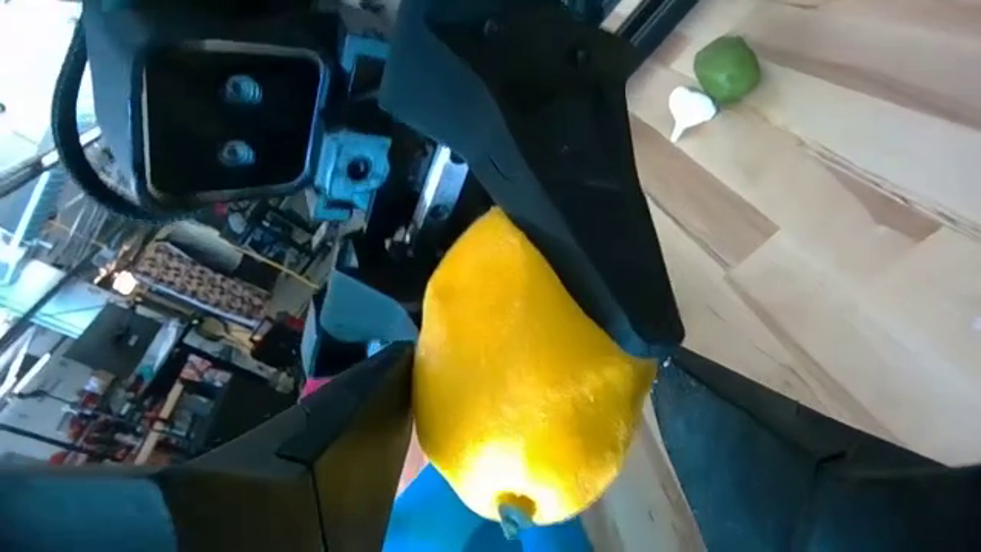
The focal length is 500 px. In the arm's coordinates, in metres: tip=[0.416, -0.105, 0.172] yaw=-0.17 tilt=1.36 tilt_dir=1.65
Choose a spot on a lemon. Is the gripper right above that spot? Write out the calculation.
Lemon: pixel (529, 388)
Spot straight below the gripper: (539, 366)
Error right in the image ≈ 0.013 m (measured in the arm's xy plane; from this camera angle, the point appears left of the landing spot)
Error up in the image ≈ -0.025 m
Image right, in the arm's axes = (cos(yaw), sin(yaw)) = (cos(-0.17), sin(-0.17)) = (0.986, -0.169)
Image up, in the arm's axes = (-sin(yaw), cos(yaw)) = (0.169, 0.986)
Move = error right × image right + error up × image up = 0.013 × (0.986, -0.169) + (-0.025) × (0.169, 0.986) = (0.009, -0.027) m
Goal = tip + move = (0.416, -0.105) + (0.009, -0.027) = (0.425, -0.132) m
Length of the move = √(0.009² + (-0.027)²) = 0.028 m
Lined up (within 0.02 m)? 0.028 ≥ 0.02, so no
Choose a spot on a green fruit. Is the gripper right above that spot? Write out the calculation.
Green fruit: pixel (727, 63)
Spot straight below the gripper: (539, 366)
Error right in the image ≈ 0.091 m
Error up in the image ≈ 0.306 m
Image right, in the arm's axes = (cos(yaw), sin(yaw)) = (cos(-0.17), sin(-0.17)) = (0.986, -0.169)
Image up, in the arm's axes = (-sin(yaw), cos(yaw)) = (0.169, 0.986)
Move = error right × image right + error up × image up = 0.091 × (0.986, -0.169) + 0.306 × (0.169, 0.986) = (0.141, 0.286) m
Goal = tip + move = (0.416, -0.105) + (0.141, 0.286) = (0.557, 0.181) m
Length of the move = √(0.141² + 0.286²) = 0.319 m
Lined up (within 0.02 m)? 0.319 ≥ 0.02, so no
